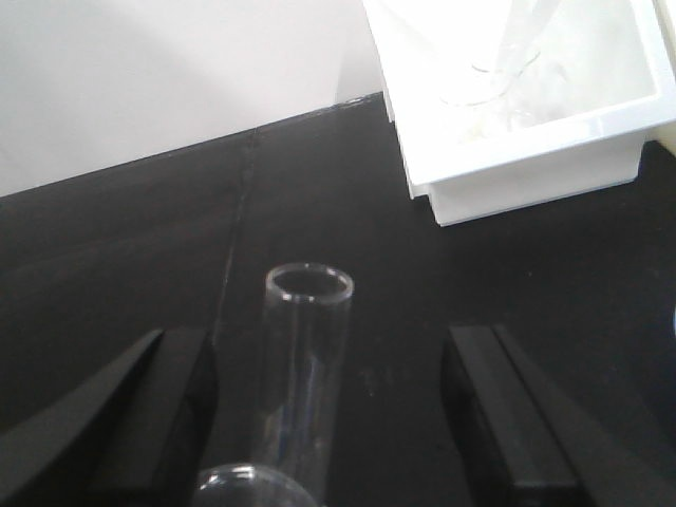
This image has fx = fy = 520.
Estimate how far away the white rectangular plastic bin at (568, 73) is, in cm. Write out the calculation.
Actual span ≈ 15.6 cm
Opposite edges: (394, 115), (666, 51)
Apparent span = √((666 - 394)² + (115 - 51)²) = 279 px
Distance = focal length · actual span / apparent span = 520 · 15.6 / 279 = 29.1 cm
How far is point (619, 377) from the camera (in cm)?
24.1
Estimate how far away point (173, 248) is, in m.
0.441
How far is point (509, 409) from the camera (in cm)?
8.6
